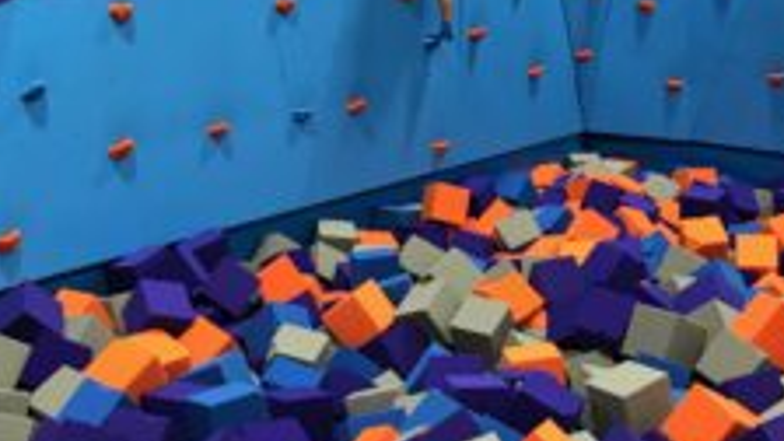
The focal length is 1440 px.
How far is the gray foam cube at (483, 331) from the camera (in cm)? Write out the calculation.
Endpoints: (492, 297), (467, 355)
Real size ≈ 15.3 cm
Size in pixels = √((492 − 467)² + (355 − 297)²) = 63 px
Distance = focal length × real size / size in pixels = 1440 × 15.3 / 63 = 349.7 cm
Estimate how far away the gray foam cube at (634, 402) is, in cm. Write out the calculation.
Endpoints: (584, 396), (674, 396)
Real size ≈ 19.4 cm
Size in pixels = 674 − 584 = 90 px
Distance = focal length × real size / size in pixels = 1440 × 19.4 / 90 = 310.4 cm
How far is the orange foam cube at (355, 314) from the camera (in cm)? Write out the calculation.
Endpoints: (329, 334), (387, 295)
Real size ≈ 17.9 cm
Size in pixels = √((387 − 329)² + (334 − 295)²) = 70 px
Distance = focal length × real size / size in pixels = 1440 × 17.9 / 70 = 368.2 cm
